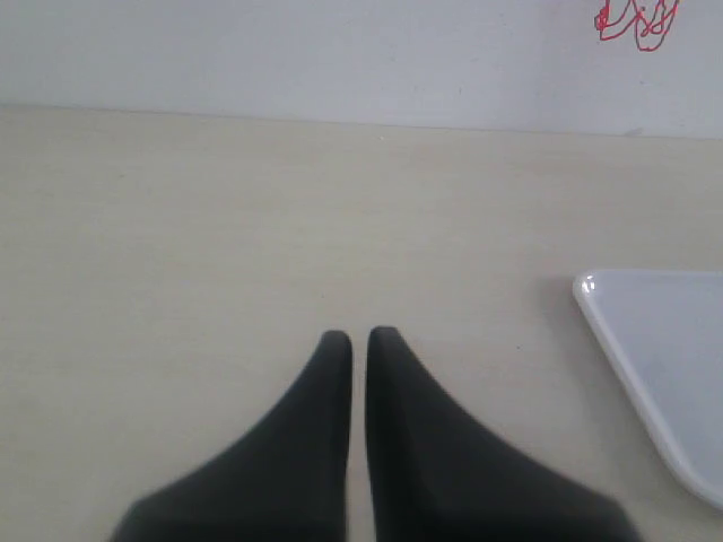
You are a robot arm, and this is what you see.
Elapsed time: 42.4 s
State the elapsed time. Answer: The elapsed time is 42.4 s.
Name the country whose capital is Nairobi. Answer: Nairobi is the capital of Kenya.
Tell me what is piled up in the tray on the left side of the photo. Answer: The tray is on the right side, not the left, and the part in view looks empty.
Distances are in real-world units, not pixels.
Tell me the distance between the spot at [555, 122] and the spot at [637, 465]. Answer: 476mm.
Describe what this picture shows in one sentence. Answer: Two dark gripper fingers reach over a mostly bare, pale wooden-looking surface, with a whitish tray partly in view on the right and a red string-like squiggle against the pale background at the top right.
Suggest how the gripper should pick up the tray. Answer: Pinch its raised rim between the fingers and lift slowly, keeping it level.
